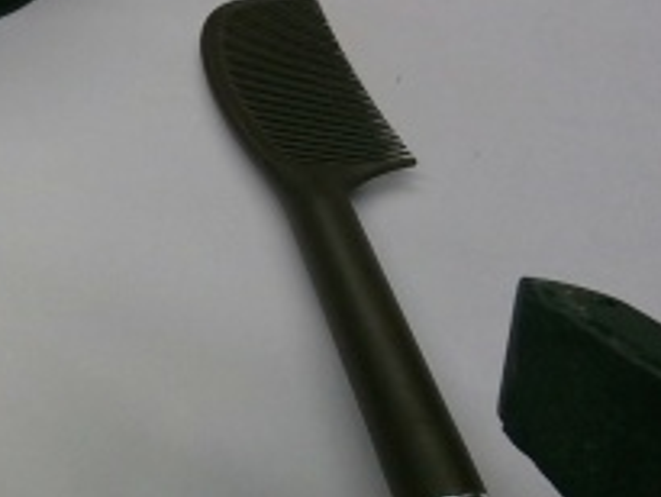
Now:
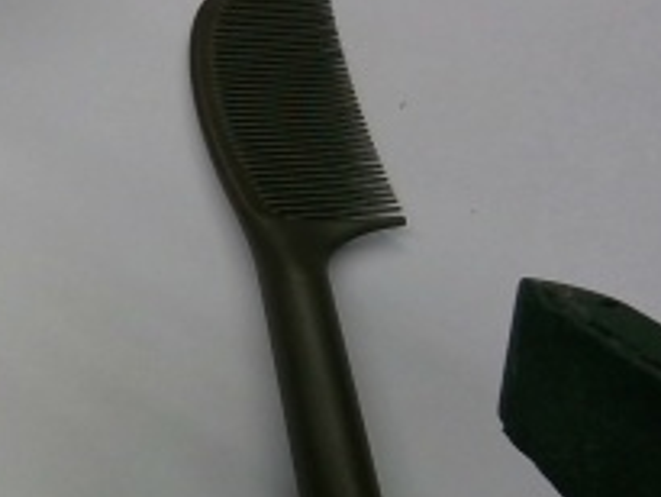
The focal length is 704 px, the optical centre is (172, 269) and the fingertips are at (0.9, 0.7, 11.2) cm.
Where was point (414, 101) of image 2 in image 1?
[409, 75]
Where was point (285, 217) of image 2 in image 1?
[305, 165]
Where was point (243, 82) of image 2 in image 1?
[251, 69]
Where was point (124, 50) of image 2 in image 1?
[140, 61]
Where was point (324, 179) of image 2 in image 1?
[336, 135]
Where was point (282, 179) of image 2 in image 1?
[298, 137]
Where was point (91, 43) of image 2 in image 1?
[111, 59]
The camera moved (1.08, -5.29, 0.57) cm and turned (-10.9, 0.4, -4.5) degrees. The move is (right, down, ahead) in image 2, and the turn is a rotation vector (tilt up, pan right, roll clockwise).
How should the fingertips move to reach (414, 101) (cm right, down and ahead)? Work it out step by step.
In image 1: (409, 75)
Lens distortion: small
Corrected for the turn = (409, 75) rotated by (10.9, -0.4, 4.5) degrees = (441, -57)
Parallax in y = -57 - 101 = -158 px
Pixels from centre = -57 - 269 = -326 px
Depth = (focal length * move down - pixels from centre * move ahead) / parallax = (704 * (-5.29) - (-326) * 0.57) / (-158) = (-3724.16 - (-185.82)) / (-158) = -3538.34 / (-158) = 22.4 cm
Right of the camera = (x - centre x) * depth / focal length = (414 - 172) * 22.4 / 704 = 7.7 cm
Down from the camera = (y - centre y) * depth / focal length = (101 - 269) * 22.4 / 704 = -5.3 cm
From the fingertips = (right, down, depth) - fingertips = (7.7, -5.3, 22.4) - (0.9, 0.7, 11.2) = (6.8, -6.0, 11.2) cm
Between the fingers? no
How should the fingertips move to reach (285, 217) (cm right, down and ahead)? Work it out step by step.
In image 1: (305, 165)
Lens distortion: small
Corrected for the turn = (305, 165) rotated by (10.9, -0.4, 4.5) degrees = (320, 34)
Parallax in y = 34 - 217 = -183 px
Pixels from centre = 34 - 269 = -235 px
Depth = (focal length * move down - pixels from centre * move ahead) / parallax = (704 * (-5.29) - (-235) * 0.57) / (-183) = (-3724.16 - (-133.95)) / (-183) = -3590.21 / (-183) = 19.6 cm
Right of the camera = (x - centre x) * depth / focal length = (285 - 172) * 19.6 / 704 = 3.1 cm
Down from the camera = (y - centre y) * depth / focal length = (217 - 269) * 19.6 / 704 = -1.4 cm
From the fingertips = (right, down, depth) - fingertips = (3.1, -1.4, 19.6) - (0.9, 0.7, 11.2) = (2.2, -2.1, 8.4) cm
Between the fingers? no
